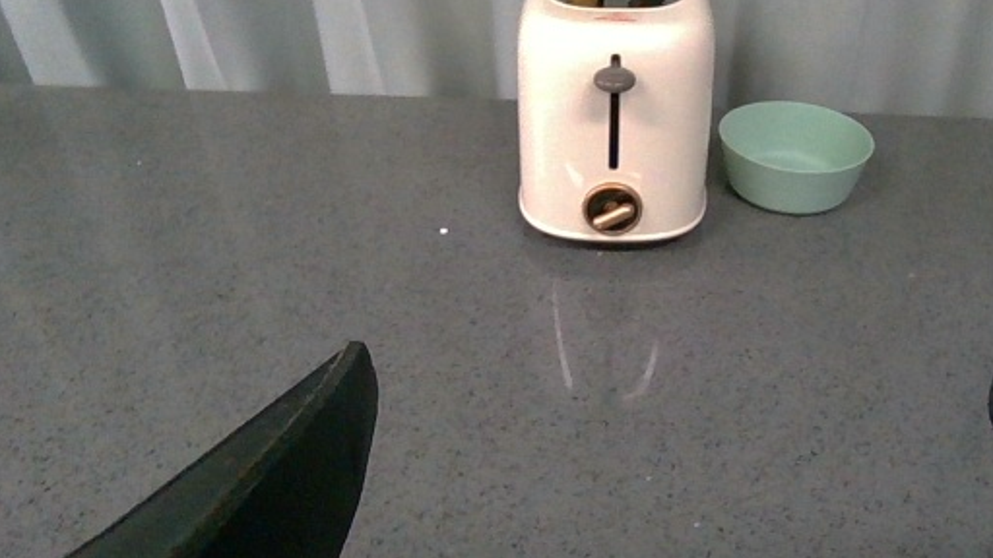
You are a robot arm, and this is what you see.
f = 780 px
[request] Looking down the gripper's axis, how far ahead of the tips is the white toaster near 615,76?
[reply] Estimated 34.9 cm.
[request] how much do we shift the wrist sideways to center the fingers on the white toaster near 615,76
[reply] Maybe 0.4 cm left.
